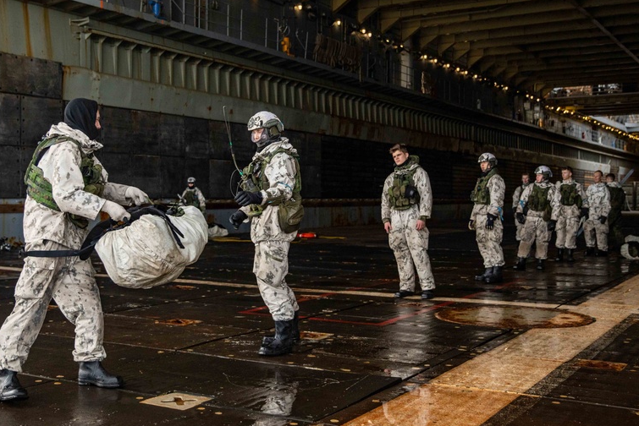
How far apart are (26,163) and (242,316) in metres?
12.9

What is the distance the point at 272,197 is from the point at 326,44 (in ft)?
82.8

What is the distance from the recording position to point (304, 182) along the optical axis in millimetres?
29503

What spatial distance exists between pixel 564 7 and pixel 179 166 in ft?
57.9

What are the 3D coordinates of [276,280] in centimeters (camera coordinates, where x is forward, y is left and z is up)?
(652, 37, -57)

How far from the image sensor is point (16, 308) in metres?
4.86

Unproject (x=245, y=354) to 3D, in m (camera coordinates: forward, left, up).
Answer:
(6.41, 0.63, -1.19)

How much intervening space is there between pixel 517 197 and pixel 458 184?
25542 millimetres

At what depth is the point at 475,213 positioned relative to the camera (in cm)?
1230

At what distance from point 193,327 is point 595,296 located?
219 inches

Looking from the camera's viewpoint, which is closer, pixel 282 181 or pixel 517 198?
pixel 282 181

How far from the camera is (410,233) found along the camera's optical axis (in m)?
10.2

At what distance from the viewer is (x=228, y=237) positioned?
23.3 m

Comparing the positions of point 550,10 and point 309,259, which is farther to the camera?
point 550,10

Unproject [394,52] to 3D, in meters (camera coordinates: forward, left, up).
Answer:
(36.46, -3.59, 7.65)

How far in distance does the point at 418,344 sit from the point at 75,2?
15896 mm

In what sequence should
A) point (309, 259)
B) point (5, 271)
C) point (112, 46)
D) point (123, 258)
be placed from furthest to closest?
1. point (112, 46)
2. point (309, 259)
3. point (5, 271)
4. point (123, 258)

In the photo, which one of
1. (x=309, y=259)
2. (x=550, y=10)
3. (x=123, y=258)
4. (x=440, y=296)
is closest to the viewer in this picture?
(x=123, y=258)

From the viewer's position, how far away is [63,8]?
19844 millimetres

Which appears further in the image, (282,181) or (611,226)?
(611,226)

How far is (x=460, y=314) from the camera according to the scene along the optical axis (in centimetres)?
874

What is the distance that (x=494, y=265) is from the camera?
12023 millimetres

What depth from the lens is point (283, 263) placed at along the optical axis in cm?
654
